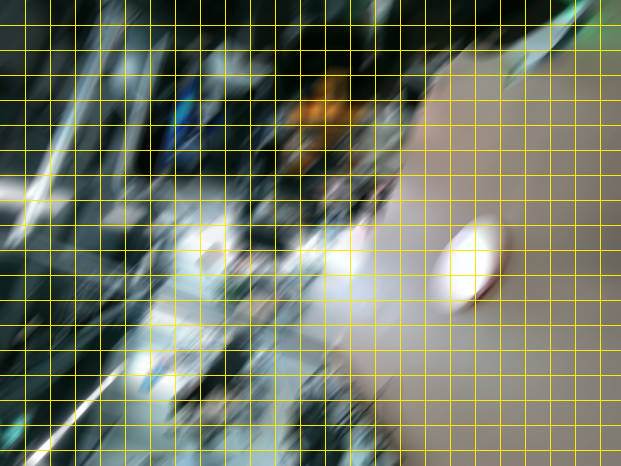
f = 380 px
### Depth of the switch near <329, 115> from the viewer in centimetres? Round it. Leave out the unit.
14

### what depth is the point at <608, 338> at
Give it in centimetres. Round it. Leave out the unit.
48

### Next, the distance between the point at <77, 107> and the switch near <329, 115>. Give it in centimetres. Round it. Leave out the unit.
151

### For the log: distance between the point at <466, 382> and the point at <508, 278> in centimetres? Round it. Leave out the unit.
21

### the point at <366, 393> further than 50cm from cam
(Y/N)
Y

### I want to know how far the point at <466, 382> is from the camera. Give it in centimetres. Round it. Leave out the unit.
69

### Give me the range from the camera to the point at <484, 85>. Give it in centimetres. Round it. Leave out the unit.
108

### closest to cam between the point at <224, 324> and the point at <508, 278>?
point at <508, 278>

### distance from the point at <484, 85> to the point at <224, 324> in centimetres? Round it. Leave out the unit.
114

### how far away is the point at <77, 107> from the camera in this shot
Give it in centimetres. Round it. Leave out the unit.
134

